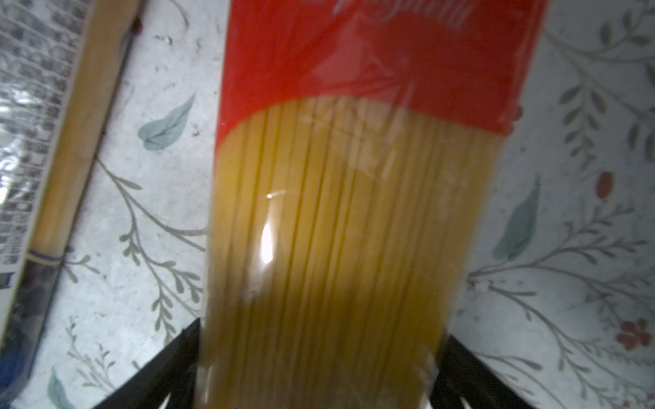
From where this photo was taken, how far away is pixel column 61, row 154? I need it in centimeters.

I'd estimate 7.3cm.

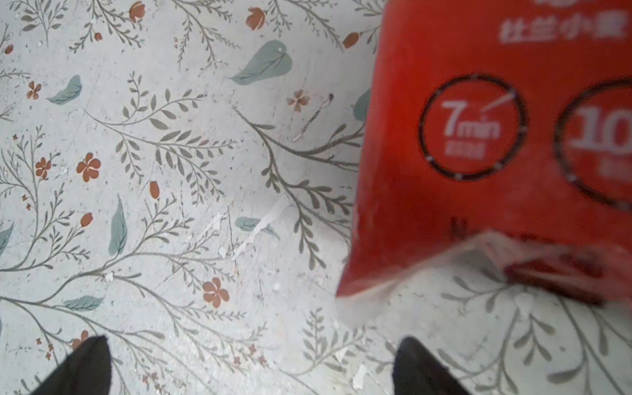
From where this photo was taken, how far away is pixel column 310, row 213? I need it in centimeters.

I'd estimate 18.8cm.

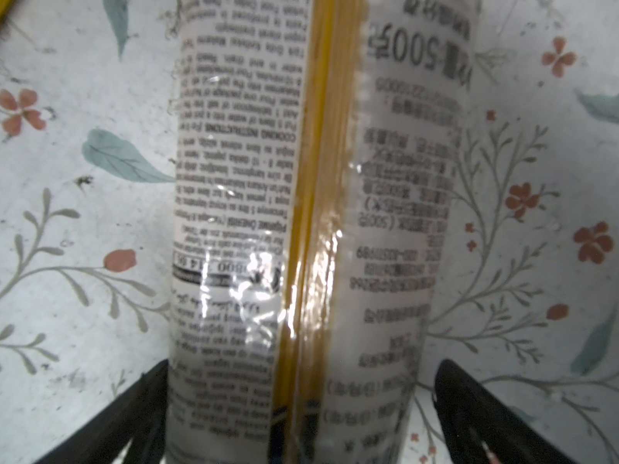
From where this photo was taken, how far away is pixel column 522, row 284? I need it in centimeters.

I'd estimate 10.4cm.

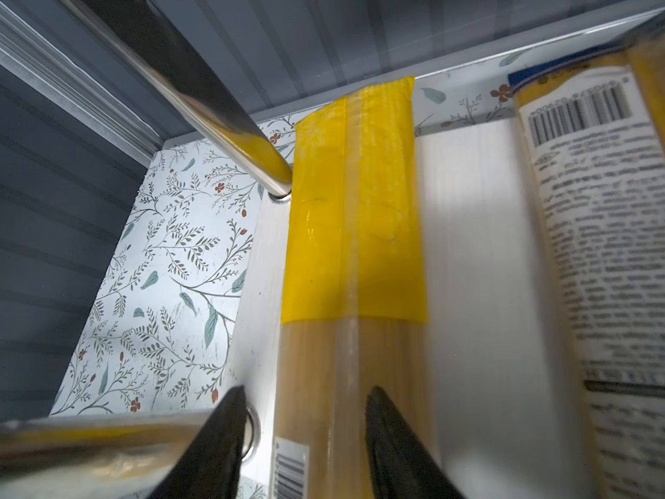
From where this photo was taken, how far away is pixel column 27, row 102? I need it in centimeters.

I'd estimate 34.4cm.

